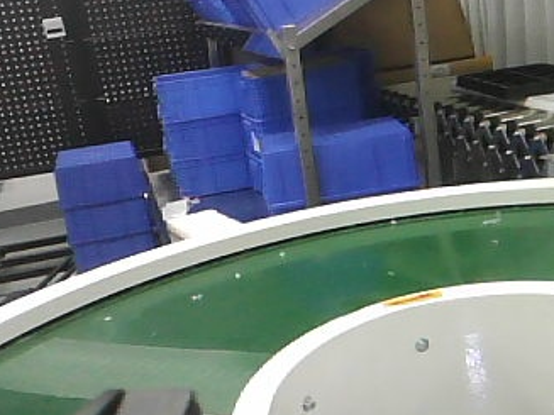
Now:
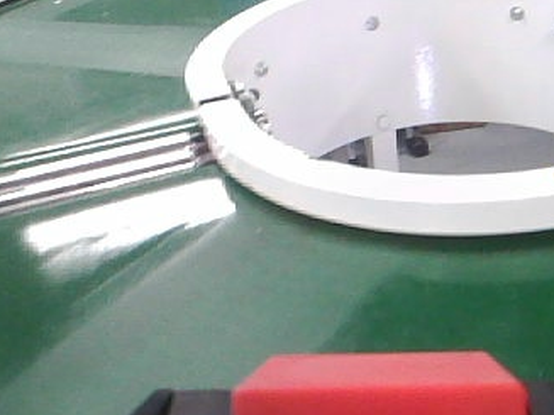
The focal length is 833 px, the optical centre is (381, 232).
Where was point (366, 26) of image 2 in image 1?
[416, 348]
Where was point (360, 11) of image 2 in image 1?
[409, 333]
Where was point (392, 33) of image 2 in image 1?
[442, 353]
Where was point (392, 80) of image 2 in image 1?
[443, 400]
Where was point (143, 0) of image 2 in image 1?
[192, 315]
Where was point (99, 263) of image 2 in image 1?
out of view
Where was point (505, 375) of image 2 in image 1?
out of view
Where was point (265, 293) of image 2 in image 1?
out of view
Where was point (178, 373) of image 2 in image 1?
out of view
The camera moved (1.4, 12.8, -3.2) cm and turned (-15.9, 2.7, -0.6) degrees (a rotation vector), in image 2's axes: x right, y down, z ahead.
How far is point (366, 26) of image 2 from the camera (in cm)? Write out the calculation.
Same point in image 1: (416, 348)
Lens distortion: small
Corrected for the turn = (416, 348) rotated by (15.9, -2.7, 0.6) degrees = (376, 115)
Parallax in y = 115 - 26 = 89 px
Pixels from centre = 115 - 232 = -117 px
Depth = (focal length · move down - pixels from centre · move ahead) / parallax = (833 · 12.8 - (-117) · (-3.2)) / 89 = (10662.4 - 374.4) / 89 = 10288 / 89 = 115.6 cm
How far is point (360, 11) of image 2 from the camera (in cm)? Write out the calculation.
Same point in image 1: (409, 333)
Lens distortion: small
Corrected for the turn = (409, 333) rotated by (15.9, -2.7, 0.6) degrees = (370, 100)
Parallax in y = 100 - 11 = 89 px
Pixels from centre = 100 - 232 = -132 px
Depth = (focal length · move down - pixels from centre · move ahead) / parallax = (833 · 12.8 - (-132) · (-3.2)) / 89 = (10662.4 - 422.4) / 89 = 10240 / 89 = 115.1 cm
